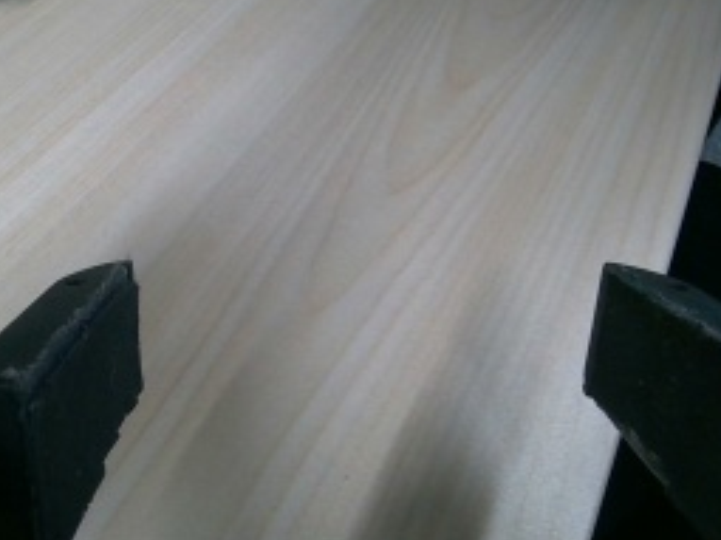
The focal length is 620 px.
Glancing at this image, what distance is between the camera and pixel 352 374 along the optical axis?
134mm

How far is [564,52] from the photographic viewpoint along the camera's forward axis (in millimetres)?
197

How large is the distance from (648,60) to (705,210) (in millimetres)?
103

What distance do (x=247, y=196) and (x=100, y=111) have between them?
0.158 ft

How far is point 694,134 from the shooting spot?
187mm

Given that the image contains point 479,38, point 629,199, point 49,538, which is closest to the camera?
point 49,538

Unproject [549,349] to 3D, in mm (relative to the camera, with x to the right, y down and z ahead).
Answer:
(43, 18, 144)

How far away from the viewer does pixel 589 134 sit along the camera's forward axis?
0.590 ft

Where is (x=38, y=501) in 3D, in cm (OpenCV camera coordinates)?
(-3.4, 2.5, 6.2)

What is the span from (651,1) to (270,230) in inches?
6.38

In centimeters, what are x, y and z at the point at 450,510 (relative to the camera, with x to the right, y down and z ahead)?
(1.8, 4.7, 12.3)

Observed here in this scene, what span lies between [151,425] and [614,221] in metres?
0.125

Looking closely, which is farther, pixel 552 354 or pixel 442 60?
pixel 442 60

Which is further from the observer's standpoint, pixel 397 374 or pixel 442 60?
pixel 442 60

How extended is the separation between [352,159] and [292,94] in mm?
28

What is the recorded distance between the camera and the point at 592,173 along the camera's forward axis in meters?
0.173

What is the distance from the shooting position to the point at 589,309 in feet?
0.496

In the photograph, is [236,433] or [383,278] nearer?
[236,433]

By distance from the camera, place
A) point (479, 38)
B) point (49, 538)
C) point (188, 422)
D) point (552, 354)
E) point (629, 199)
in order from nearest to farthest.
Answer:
point (49, 538)
point (188, 422)
point (552, 354)
point (629, 199)
point (479, 38)

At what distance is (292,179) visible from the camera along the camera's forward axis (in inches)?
6.17

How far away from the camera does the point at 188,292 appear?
0.449ft

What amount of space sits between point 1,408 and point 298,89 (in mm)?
132

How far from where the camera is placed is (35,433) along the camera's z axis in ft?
0.201
